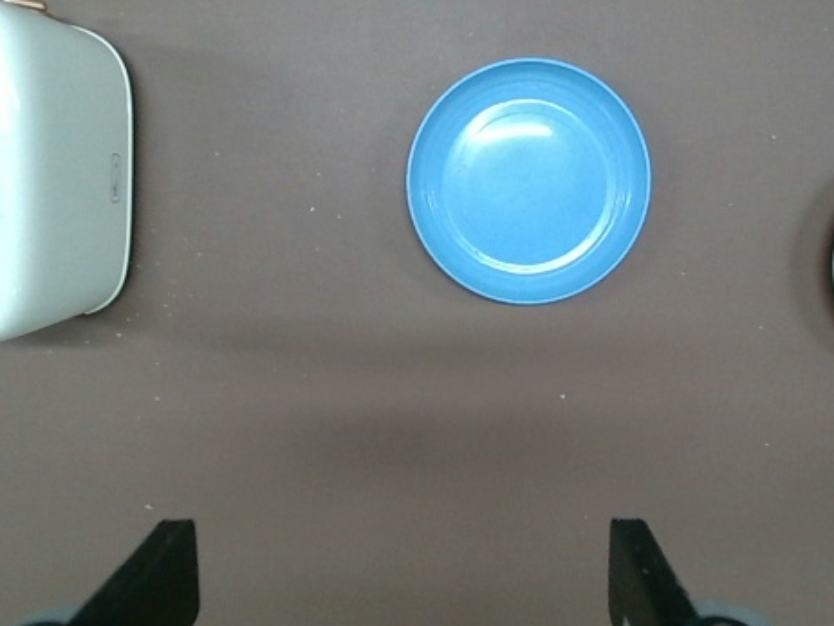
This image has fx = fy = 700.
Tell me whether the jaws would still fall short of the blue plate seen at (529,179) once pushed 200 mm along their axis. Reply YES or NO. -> YES
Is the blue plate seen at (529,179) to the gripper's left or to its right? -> right
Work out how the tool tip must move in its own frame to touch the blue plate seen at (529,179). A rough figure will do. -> right by 8 cm, then up by 10 cm, then forward by 43 cm
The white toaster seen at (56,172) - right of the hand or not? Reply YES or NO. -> NO
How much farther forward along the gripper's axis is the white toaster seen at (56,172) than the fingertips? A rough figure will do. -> 30 cm
